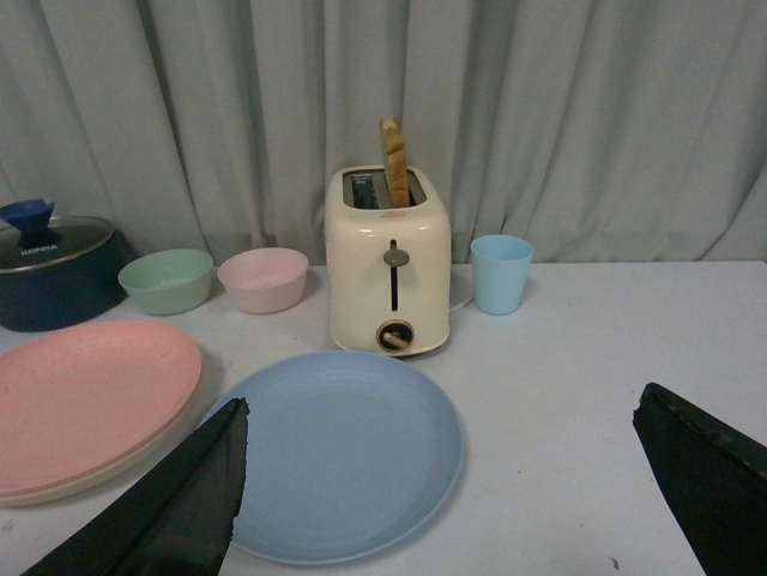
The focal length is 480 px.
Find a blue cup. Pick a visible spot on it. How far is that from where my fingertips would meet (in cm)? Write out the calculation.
Where the fingertips would meet: pixel (421, 401), depth ~ 10.0 cm
Blue cup: pixel (512, 255), depth ~ 62.9 cm
Forward = object depth - fingertip depth = 62.9 - 10.0 = 52.9 cm
Right of the fingertips ~ 16.1 cm
Down from the fingertips ~ -7.4 cm
Distance = sqrt(forward**2 + right**2 + down**2) = sqrt(52.9**2 + 16.1**2 + (-7.4)**2) = 55.8 cm
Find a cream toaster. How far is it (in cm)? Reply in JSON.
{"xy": [387, 252], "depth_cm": 45.6}
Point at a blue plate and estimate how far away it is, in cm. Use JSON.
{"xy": [355, 438], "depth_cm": 43.3}
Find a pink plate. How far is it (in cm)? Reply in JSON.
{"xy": [91, 393], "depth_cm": 49.4}
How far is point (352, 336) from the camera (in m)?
0.512
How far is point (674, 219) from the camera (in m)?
0.692
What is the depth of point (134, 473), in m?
0.408
